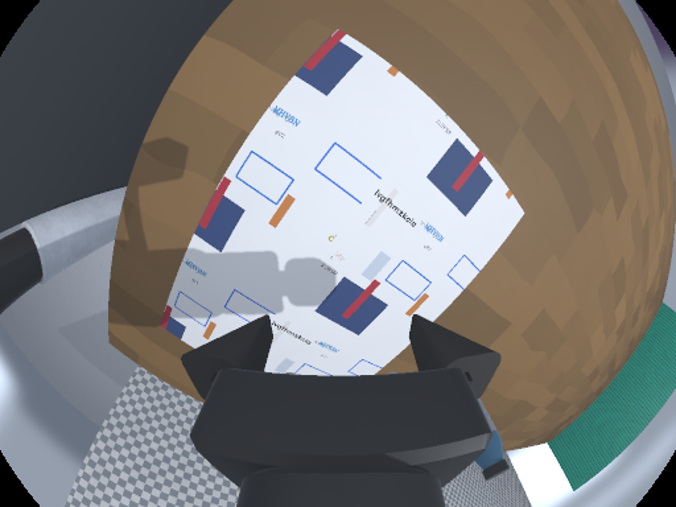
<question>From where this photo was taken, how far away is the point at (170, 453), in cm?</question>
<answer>28.4 cm</answer>
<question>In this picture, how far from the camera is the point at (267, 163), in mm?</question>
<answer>148 mm</answer>
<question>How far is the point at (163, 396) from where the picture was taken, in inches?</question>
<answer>14.9 in</answer>
